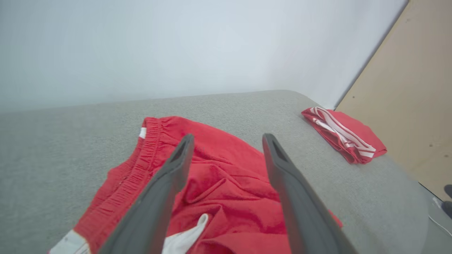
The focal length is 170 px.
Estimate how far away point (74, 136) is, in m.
0.230
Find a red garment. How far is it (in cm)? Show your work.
Position in the image: (350, 137)
Opposite edges: (322, 108), (372, 158)
Apparent size = sqrt((372 - 322)^2 + (158 - 108)^2) = 71 px
True size ≈ 14.8 cm
Depth = focal length * true size / apparent size = 170 * 14.8 / 71 = 35.4 cm
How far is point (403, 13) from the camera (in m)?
0.826
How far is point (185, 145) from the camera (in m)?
0.097
